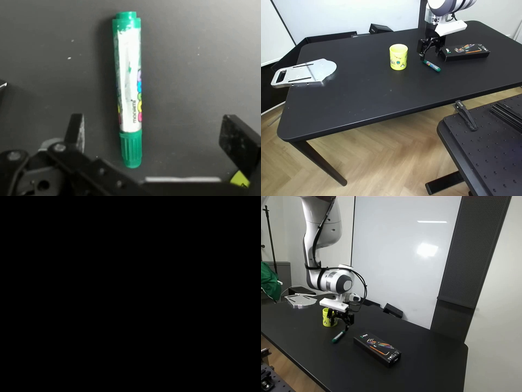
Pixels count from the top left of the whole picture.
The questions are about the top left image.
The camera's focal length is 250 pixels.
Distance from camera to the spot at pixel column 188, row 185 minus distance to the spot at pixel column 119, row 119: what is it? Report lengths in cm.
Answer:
-10
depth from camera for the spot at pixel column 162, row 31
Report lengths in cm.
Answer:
19
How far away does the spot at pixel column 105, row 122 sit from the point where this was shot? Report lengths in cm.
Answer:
21
